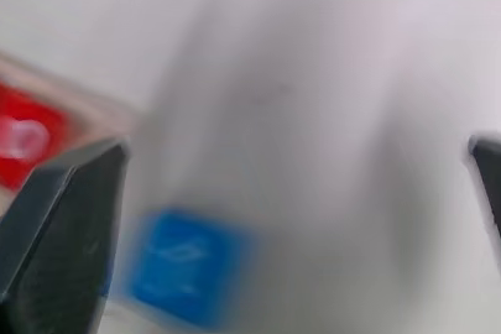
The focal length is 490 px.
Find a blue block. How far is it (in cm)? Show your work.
Position in the image: (184, 269)
Edges: (136, 251), (234, 283)
Span in pixels = √((234 − 136)² + (283 − 251)²) = 103 px
True span ≈ 3.1 cm
Distance from the camera = focal length × true span / span in pixels = 490 × 3.1 / 103 = 14.7 cm
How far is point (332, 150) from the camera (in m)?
0.155
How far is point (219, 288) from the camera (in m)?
0.139
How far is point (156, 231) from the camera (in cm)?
14.9
